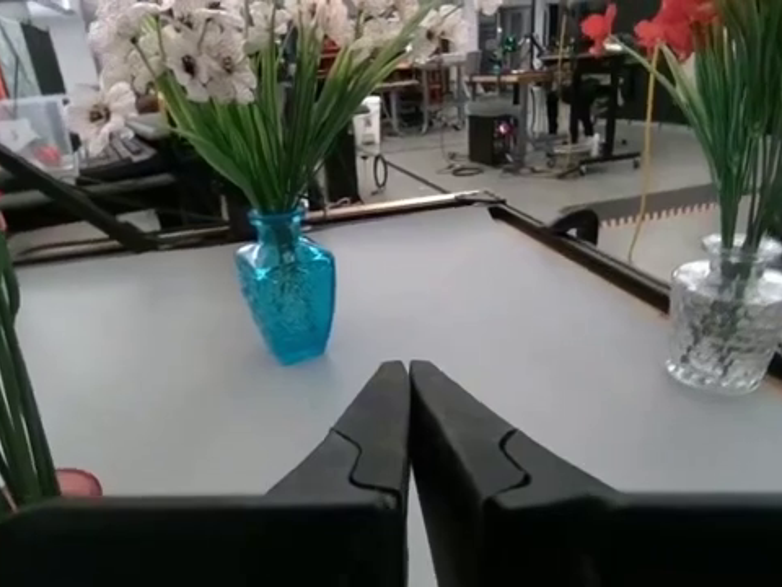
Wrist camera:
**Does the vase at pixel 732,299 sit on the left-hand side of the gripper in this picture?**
No

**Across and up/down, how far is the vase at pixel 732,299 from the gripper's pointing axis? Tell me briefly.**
The gripper should go 239 mm right and 66 mm down.

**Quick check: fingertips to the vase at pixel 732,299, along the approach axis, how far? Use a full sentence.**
The axial distance from the jaws to the vase at pixel 732,299 is 228 mm.

